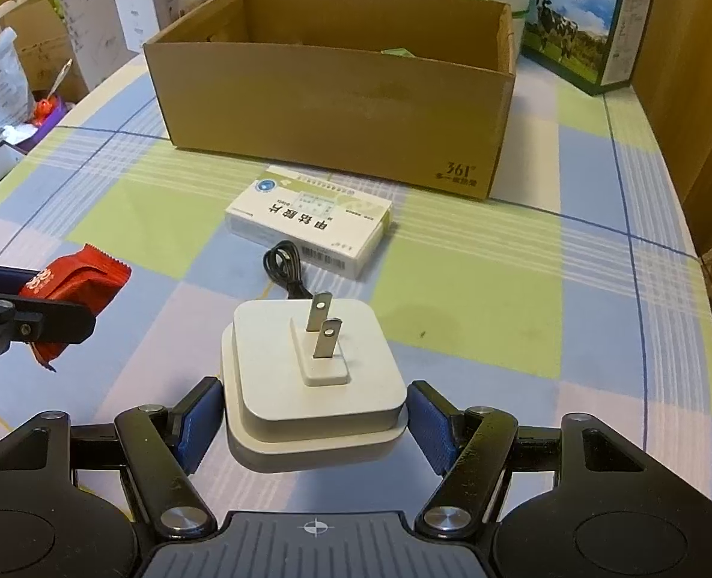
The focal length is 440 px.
Depth to the spot at pixel 463,529, please.
A: 13.0 cm
B: 3.8 cm
C: 8.7 cm
D: 5.7 cm

D

How much is the distance from the spot at pixel 318,481 to the spot at pixel 463,529?
A: 92.1 cm
B: 21.1 cm
C: 10.1 cm
D: 44.0 cm

B

Estimate, in the real 3D scene, the distance from the spot at pixel 101,384 to the spot at pixel 458,233.
A: 19.8 cm
B: 30.6 cm

B

